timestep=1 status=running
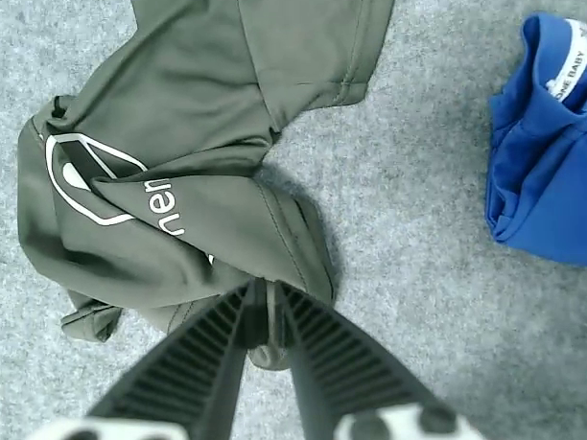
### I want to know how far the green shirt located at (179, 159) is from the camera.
Maybe 21.4 cm.

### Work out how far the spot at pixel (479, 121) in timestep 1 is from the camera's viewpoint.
Roughly 21.4 cm.

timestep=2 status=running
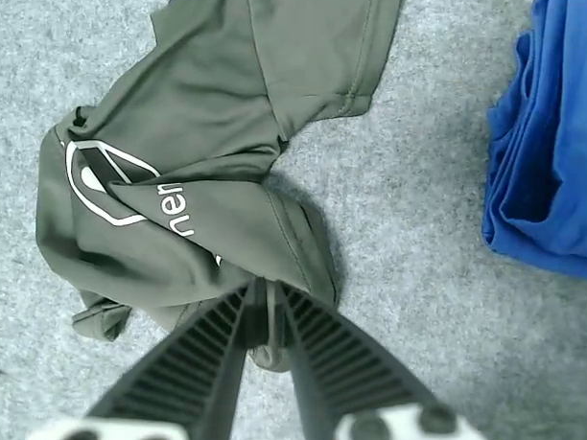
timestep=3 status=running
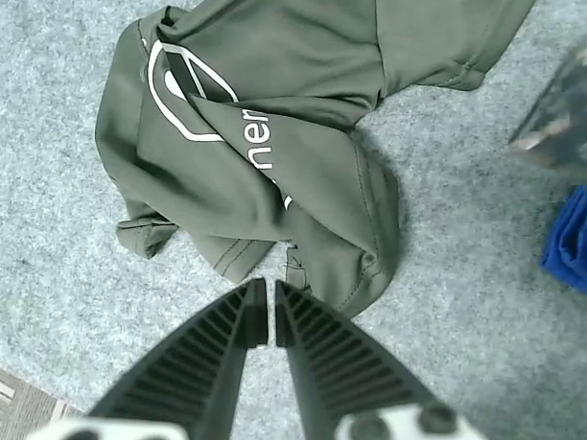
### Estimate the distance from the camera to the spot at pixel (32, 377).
Depth: 23.1 cm.

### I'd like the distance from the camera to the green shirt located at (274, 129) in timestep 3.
Roughly 19.7 cm from the viewpoint.

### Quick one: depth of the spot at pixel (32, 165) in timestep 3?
I'd estimate 23.8 cm.

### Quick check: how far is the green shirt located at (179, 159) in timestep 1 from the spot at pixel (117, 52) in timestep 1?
Somewhere around 6.0 cm.

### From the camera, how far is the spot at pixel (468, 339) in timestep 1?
Estimated at 22.6 cm.

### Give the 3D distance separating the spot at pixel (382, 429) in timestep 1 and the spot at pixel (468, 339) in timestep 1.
Roughly 17.0 cm.

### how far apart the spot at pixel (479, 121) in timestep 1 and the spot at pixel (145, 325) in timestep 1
They're about 20.1 cm apart.

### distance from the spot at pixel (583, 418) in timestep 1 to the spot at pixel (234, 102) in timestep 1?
About 23.8 cm apart.

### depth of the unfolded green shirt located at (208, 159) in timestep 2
About 23.4 cm from the camera.

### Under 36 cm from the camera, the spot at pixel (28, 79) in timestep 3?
Yes

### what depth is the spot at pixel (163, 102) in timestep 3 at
It's about 19.9 cm away.

